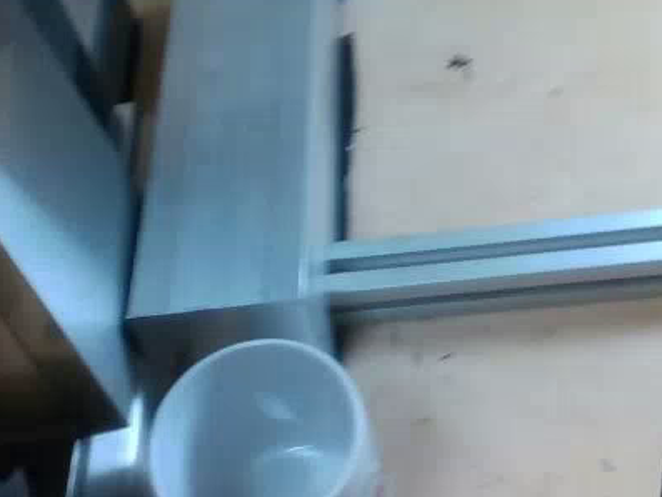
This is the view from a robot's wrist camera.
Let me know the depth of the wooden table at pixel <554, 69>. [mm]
about 572 millimeters
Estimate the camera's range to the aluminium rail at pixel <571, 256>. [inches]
about 18.2 inches
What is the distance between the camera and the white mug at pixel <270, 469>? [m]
about 0.427 meters
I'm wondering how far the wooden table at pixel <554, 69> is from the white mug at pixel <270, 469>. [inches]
about 11.1 inches
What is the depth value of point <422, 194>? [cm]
about 53.9 centimeters
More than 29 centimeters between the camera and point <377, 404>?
yes
